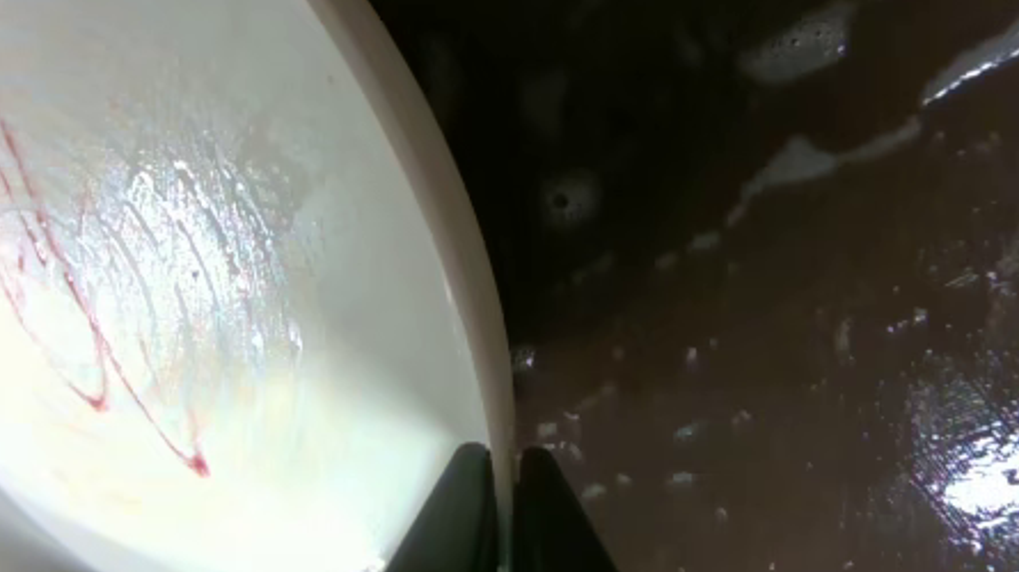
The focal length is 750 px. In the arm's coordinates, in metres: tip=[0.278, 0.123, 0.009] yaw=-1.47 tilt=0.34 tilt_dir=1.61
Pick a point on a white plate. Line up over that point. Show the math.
White plate: pixel (145, 360)
Where the gripper would land: (537, 409)
Gap right in the picture ≈ -0.071 m
Gap up in the picture ≈ -0.006 m, ignoring height (the point only appears above the landing spot because of the viewpoint)
Picture right, in the arm's axes = (cos(yaw), sin(yaw)) = (cos(-1.47), sin(-1.47)) = (0.101, -0.995)
Picture up, in the arm's axes = (-sin(yaw), cos(yaw)) = (0.995, 0.101)
Move = gap right × picture right + gap up × picture up = -0.071 × (0.101, -0.995) + (-0.006) × (0.995, 0.101) = (-0.013, 0.070) m
Goal = tip + move = (0.278, 0.123) + (-0.013, 0.070) = (0.265, 0.193) m
Distance to move = √((-0.013)² + 0.070²) = 0.071 m
Already lined up (within 0.02 m)? 0.071 ≥ 0.02, so no
